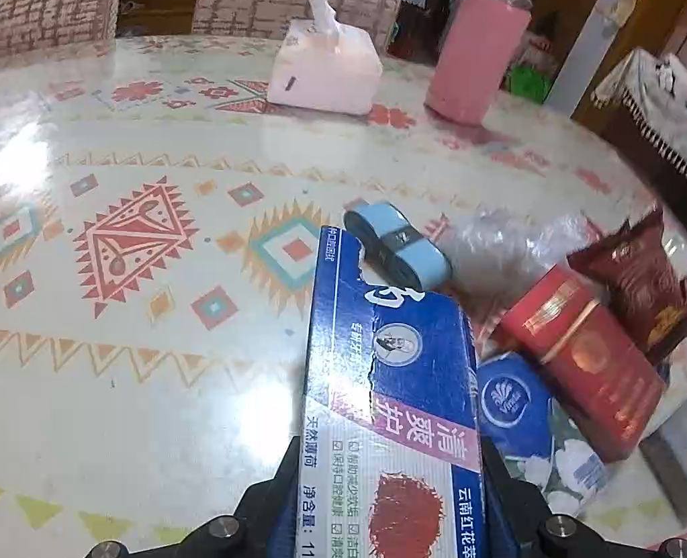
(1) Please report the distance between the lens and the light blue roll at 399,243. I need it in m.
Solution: 0.215 metres
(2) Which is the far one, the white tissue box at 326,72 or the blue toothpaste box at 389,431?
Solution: the white tissue box
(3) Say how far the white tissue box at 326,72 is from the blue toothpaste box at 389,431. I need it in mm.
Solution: 314 millimetres
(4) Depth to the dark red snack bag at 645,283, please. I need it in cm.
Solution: 17.4 centimetres
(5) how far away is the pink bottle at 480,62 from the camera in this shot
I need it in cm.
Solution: 35.6 centimetres
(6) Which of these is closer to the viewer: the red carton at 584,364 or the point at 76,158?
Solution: the red carton at 584,364
